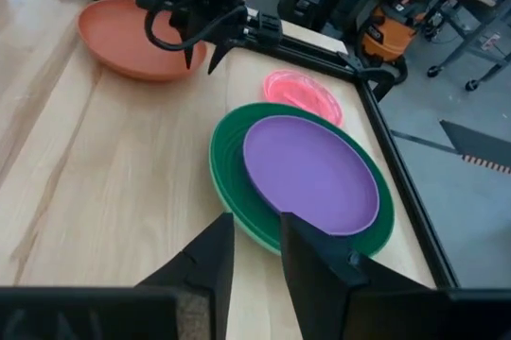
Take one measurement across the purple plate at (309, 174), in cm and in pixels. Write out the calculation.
True span ≈ 18.8 cm
Edges: (243, 145), (378, 202)
Apparent span = √((378 - 243)² + (202 - 145)²) = 147 px
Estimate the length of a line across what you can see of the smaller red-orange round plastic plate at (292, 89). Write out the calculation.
True span ≈ 15.3 cm
Edges: (265, 79), (340, 107)
Apparent span = √((340 - 265)² + (107 - 79)²) = 80 px
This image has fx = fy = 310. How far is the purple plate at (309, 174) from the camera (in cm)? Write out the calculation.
Distance from the camera = focal length × true span / apparent span = 310 × 18.8 / 147 = 39.6 cm
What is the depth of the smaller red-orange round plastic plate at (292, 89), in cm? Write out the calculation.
Distance from the camera = focal length × true span / apparent span = 310 × 15.3 / 80 = 59.3 cm
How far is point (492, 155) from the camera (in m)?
2.49
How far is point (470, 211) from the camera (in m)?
1.97
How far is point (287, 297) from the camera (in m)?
0.33
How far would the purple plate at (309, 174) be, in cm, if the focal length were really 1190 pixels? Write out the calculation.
Distance from the camera = focal length × true span / apparent span = 1190 × 18.8 / 147 = 152.2 cm
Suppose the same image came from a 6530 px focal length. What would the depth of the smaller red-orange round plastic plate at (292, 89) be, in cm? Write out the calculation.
Distance from the camera = focal length × true span / apparent span = 6530 × 15.3 / 80 = 1248.9 cm
